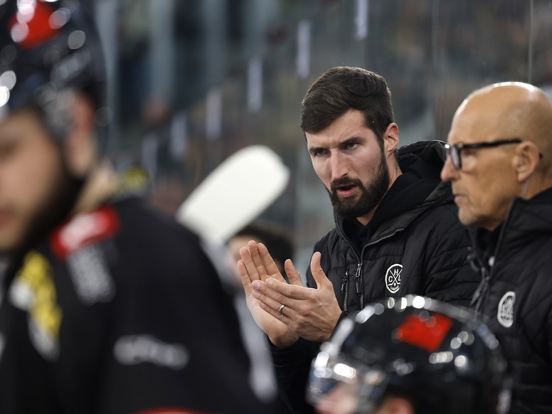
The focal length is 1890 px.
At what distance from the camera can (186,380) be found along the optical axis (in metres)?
2.44

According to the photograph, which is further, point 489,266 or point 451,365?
point 489,266

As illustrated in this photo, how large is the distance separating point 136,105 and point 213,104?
820 mm

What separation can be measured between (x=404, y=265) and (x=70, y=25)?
3266 mm

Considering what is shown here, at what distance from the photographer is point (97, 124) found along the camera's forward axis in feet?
9.08

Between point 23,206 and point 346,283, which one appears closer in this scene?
point 23,206

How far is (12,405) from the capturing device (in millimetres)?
2471

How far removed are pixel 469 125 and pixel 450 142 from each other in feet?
0.32

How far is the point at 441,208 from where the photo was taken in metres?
6.08

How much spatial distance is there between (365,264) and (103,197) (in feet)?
11.7

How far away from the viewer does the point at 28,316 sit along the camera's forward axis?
253cm

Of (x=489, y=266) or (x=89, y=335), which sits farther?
(x=489, y=266)

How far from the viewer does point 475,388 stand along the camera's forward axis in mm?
3526

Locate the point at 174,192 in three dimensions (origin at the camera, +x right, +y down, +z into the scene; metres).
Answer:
(-0.75, -0.11, 14.01)

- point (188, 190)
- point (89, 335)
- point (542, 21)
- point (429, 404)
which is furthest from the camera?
point (188, 190)

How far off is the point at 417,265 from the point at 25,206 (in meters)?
3.30

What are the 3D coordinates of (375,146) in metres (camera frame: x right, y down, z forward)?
(0.35, -0.21, 6.62)

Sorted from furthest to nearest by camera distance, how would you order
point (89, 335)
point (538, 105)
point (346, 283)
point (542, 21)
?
point (542, 21) → point (346, 283) → point (538, 105) → point (89, 335)

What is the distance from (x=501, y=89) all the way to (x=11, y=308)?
2.81 metres

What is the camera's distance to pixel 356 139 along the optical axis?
6.59 m

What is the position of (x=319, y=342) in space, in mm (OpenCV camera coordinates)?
(143, 452, 6310)

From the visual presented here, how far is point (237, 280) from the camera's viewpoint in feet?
9.12

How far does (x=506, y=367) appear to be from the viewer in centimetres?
391
